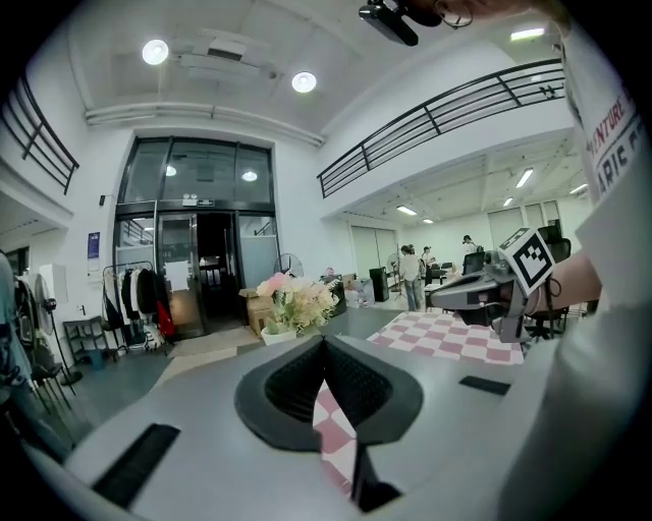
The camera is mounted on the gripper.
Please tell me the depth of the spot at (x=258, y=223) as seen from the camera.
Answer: Somewhere near 325.6 centimeters.
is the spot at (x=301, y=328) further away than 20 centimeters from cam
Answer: Yes.
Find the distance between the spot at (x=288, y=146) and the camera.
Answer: Roughly 343.9 centimeters.
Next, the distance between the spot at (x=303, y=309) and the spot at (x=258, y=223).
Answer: roughly 342.6 centimeters
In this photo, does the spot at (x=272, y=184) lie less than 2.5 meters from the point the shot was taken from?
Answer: No.
